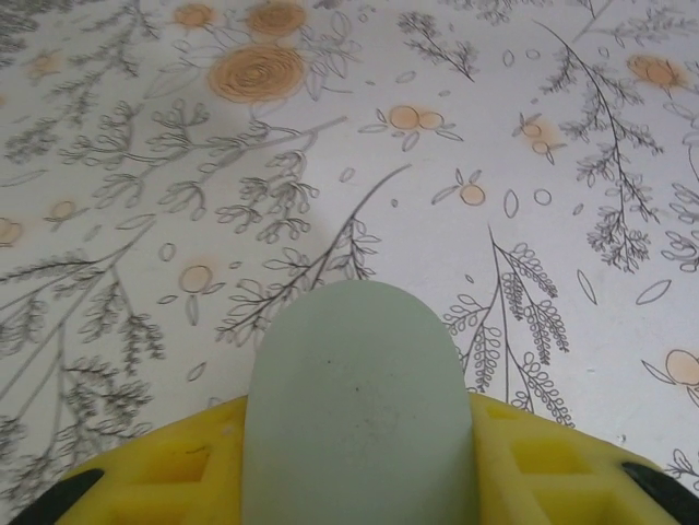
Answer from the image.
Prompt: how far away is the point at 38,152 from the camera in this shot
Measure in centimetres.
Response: Roughly 15.1 cm.

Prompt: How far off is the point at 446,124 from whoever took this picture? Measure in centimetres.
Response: Roughly 15.6 cm.

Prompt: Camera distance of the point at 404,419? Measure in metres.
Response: Roughly 0.070 m.

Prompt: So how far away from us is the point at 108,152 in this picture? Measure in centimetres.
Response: Roughly 15.0 cm.

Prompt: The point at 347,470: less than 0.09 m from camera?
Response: Yes.

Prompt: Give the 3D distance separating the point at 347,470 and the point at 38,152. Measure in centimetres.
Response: Roughly 15.7 cm.

